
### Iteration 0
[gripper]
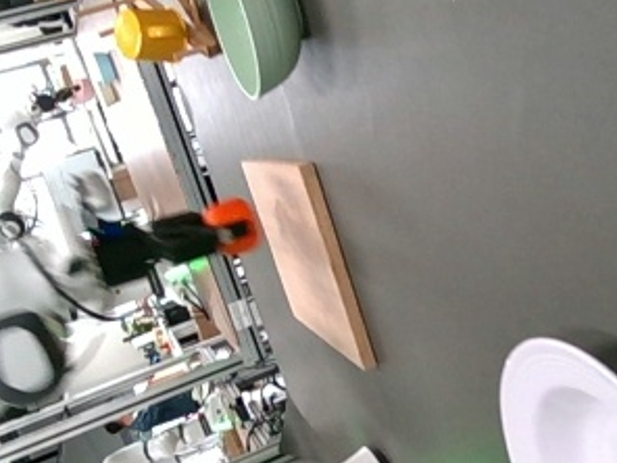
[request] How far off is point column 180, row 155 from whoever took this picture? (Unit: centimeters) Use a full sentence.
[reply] The depth of point column 180, row 155 is 211.2 cm.

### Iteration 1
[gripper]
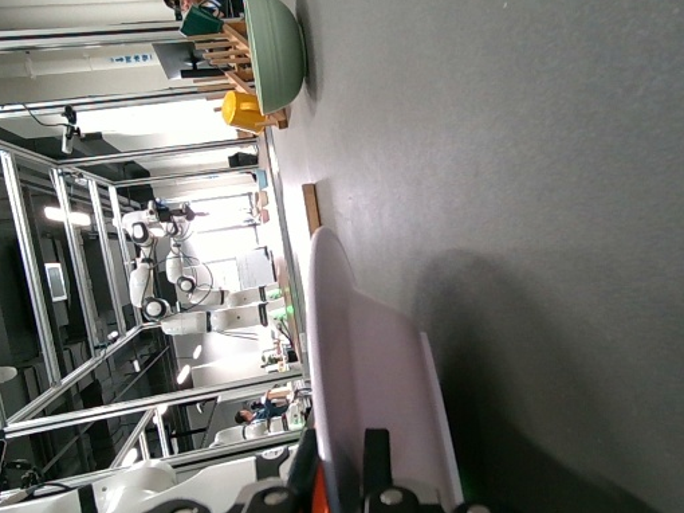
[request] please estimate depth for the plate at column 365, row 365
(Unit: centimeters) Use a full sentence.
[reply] Along the camera's viewing axis, the plate at column 365, row 365 is 18.6 cm out.
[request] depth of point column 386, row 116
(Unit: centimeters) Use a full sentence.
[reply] In this image, the depth of point column 386, row 116 is roughly 30.1 cm.
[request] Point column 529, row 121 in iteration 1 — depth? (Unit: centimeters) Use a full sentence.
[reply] Point column 529, row 121 in iteration 1 sits 15.2 cm from the camera.
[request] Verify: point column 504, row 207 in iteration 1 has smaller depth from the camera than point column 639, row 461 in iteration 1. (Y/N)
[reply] N

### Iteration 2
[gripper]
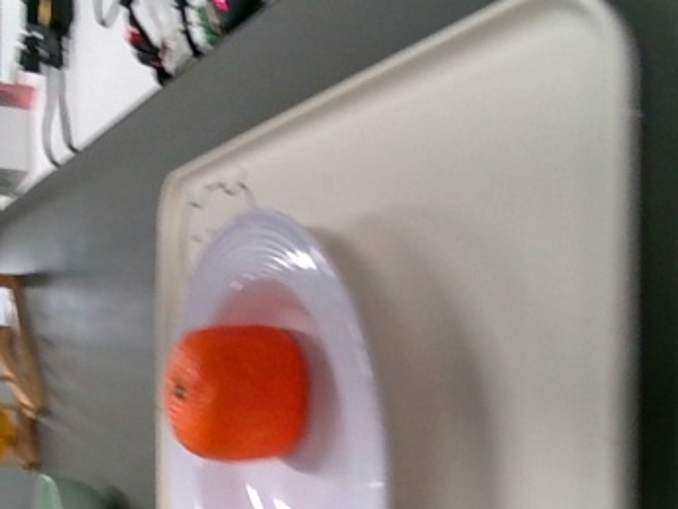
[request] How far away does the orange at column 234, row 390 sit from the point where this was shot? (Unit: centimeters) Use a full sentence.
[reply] The depth of the orange at column 234, row 390 is 33.2 cm.
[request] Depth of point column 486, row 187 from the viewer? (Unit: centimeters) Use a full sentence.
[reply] The camera's distance to point column 486, row 187 comes out to 27.0 cm.
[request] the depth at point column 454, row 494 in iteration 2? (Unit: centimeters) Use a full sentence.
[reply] Judging by eye, point column 454, row 494 in iteration 2 is 27.3 cm from the camera.

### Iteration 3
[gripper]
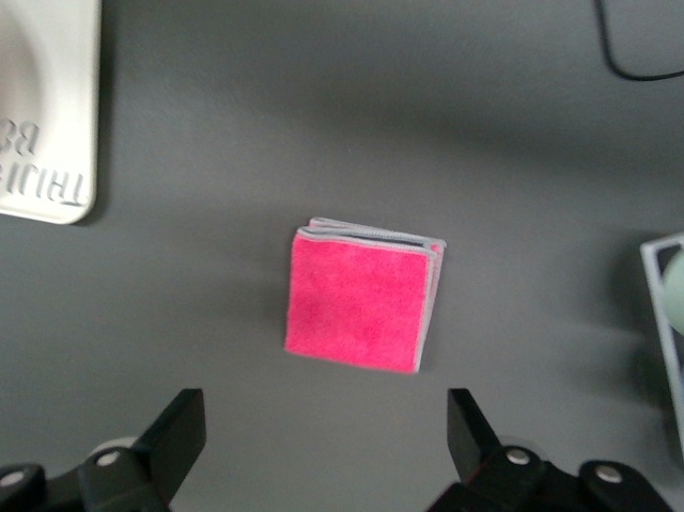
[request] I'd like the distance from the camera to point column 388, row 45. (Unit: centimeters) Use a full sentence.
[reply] The photo places point column 388, row 45 at a depth of 32.8 cm.
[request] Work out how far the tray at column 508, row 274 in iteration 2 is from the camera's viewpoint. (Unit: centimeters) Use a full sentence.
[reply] The tray at column 508, row 274 in iteration 2 sits 25.9 cm from the camera.
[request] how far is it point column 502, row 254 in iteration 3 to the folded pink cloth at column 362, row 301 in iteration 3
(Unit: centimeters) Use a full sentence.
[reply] The distance of point column 502, row 254 in iteration 3 from the folded pink cloth at column 362, row 301 in iteration 3 is about 12.5 cm.
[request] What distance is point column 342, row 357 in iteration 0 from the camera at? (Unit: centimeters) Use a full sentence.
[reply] Judging by eye, point column 342, row 357 in iteration 0 is 105.4 cm from the camera.
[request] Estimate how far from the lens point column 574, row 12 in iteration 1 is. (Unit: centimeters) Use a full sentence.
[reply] The distance between the lens and point column 574, row 12 in iteration 1 is 12.4 cm.
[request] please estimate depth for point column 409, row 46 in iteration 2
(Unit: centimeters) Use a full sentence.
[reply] Point column 409, row 46 in iteration 2 lies at roughly 31.7 cm from the camera.
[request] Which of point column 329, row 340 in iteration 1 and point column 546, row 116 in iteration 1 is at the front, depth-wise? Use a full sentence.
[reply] Of point column 329, row 340 in iteration 1 and point column 546, row 116 in iteration 1, the lower depth value goes to point column 546, row 116 in iteration 1.
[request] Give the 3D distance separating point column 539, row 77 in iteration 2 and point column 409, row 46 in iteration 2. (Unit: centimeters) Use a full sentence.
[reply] The real-world distance between point column 539, row 77 in iteration 2 and point column 409, row 46 in iteration 2 is approximately 7.8 cm.
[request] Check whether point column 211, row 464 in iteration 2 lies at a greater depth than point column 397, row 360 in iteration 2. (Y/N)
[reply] Y
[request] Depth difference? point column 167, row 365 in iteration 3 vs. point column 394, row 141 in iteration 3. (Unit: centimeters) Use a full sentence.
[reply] The extra depth of point column 167, row 365 in iteration 3 over point column 394, row 141 in iteration 3 is 6.6 cm.
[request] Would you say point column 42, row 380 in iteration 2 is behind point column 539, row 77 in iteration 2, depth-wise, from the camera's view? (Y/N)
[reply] Y
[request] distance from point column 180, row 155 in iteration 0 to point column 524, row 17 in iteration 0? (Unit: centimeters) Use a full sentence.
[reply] From point column 180, row 155 in iteration 0 to point column 524, row 17 in iteration 0 it is 176.8 cm.
